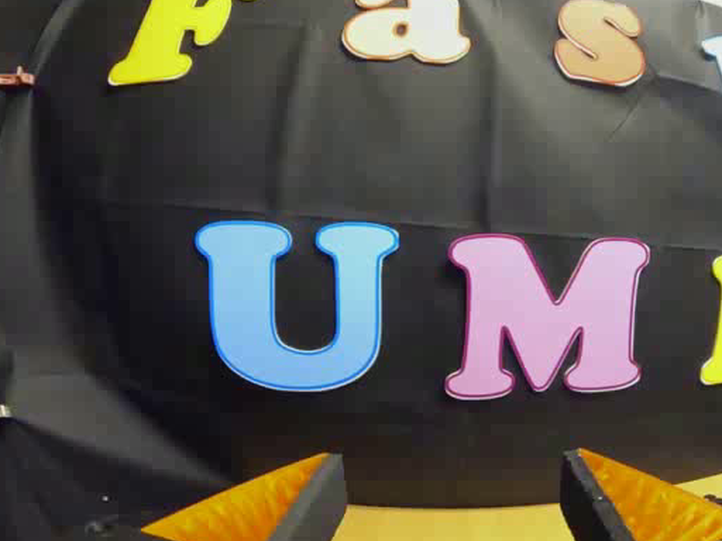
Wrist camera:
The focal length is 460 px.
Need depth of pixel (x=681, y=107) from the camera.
Around 0.679 m.

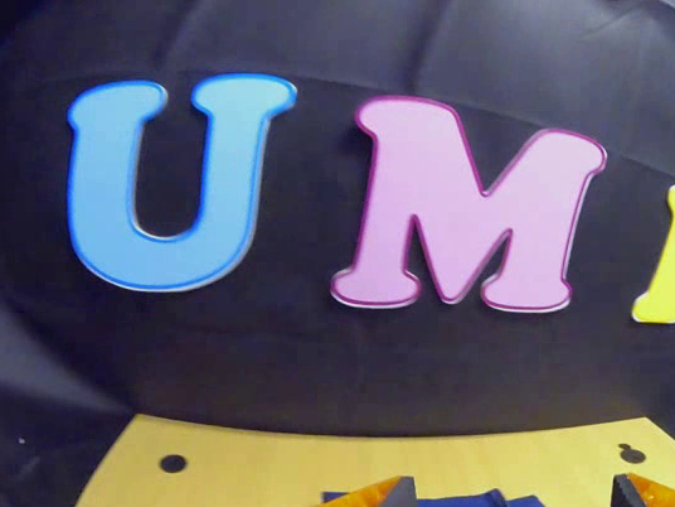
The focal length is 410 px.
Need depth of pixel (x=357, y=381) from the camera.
Around 0.593 m.

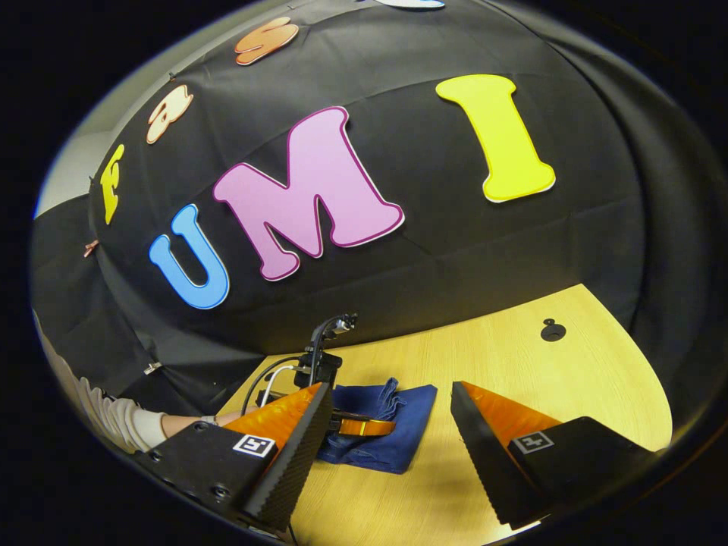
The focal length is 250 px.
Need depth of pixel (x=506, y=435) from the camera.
Around 0.066 m.

